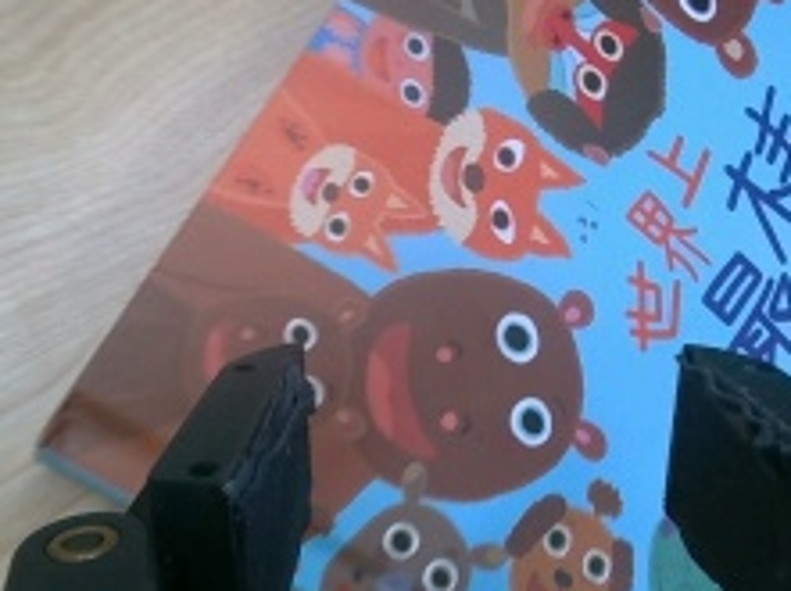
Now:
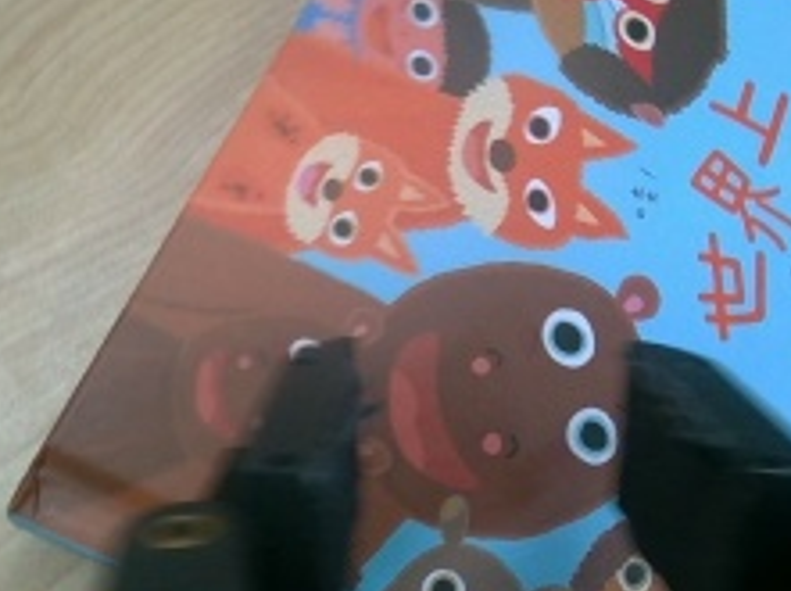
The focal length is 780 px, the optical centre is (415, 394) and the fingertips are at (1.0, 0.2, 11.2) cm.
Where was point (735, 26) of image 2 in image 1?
[672, 87]
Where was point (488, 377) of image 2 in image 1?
[449, 365]
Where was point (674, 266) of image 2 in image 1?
[607, 286]
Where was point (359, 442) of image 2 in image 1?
[336, 412]
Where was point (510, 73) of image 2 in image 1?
[485, 107]
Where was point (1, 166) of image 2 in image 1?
[28, 139]
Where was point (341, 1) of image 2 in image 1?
[348, 29]
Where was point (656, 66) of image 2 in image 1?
[606, 114]
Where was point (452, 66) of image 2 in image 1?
[437, 96]
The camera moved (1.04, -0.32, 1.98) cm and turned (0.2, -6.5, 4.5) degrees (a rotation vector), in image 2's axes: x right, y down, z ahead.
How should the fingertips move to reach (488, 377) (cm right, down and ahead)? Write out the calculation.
In image 1: (449, 365)
Lens distortion: small
Corrected for the turn = (449, 365) rotated by (-0.2, 6.5, -4.5) degrees = (536, 361)
Shift in x = 536 − 488 = 48 px
Pixels from centre = 536 − 415 = 121 px
Depth = (focal length × move right − pixels from centre × move ahead) / shift = (780 × 1.04 − 121 × 1.98) / 48 = (811.2 − 239.58) / 48 = 571.62 / 48 = 11.9 cm
Right of the camera = (x − centre x) × depth / focal length = (488 − 415) × 11.9 / 780 = 1.1 cm
Down from the camera = (y − centre y) × depth / focal length = (377 − 394) × 11.9 / 780 = -0.3 cm
From the fingertips = (right, down, depth) − fingertips = (1.1, -0.3, 11.9) − (1.0, 0.2, 11.2) = (0.1, -0.5, 0.7) cm
Between the fingers? maybe
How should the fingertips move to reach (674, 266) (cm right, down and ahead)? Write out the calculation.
In image 1: (607, 286)
Lens distortion: small
Corrected for the turn = (607, 286) rotated by (-0.2, 6.5, -4.5) degrees = (694, 266)
Shift in x = 694 − 674 = 20 px
Pixels from centre = 694 − 415 = 279 px
Depth = (focal length × move right − pixels from centre × move ahead) / shift = (780 × 1.04 − 279 × 1.98) / 20 = (811.2 − 552.42) / 20 = 258.78 / 20 = 12.9 cm
Right of the camera = (x − centre x) × depth / focal length = (674 − 415) × 12.9 / 780 = 4.3 cm
Down from the camera = (y − centre y) × depth / focal length = (266 − 394) × 12.9 / 780 = -2.1 cm
From the fingertips = (right, down, depth) − fingertips = (4.3, -2.1, 12.9) − (1.0, 0.2, 11.2) = (3.3, -2.3, 1.7) cm
Between the fingers? no
